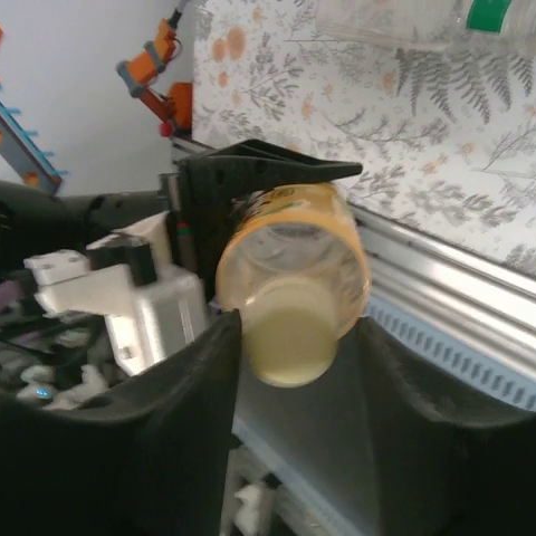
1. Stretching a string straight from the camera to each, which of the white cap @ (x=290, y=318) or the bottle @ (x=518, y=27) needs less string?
the white cap
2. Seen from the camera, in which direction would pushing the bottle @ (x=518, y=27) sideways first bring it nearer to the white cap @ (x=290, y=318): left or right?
left
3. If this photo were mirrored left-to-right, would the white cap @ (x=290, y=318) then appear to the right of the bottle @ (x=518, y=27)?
yes
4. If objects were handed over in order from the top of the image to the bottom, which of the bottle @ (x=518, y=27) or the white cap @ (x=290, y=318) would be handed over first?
the bottle
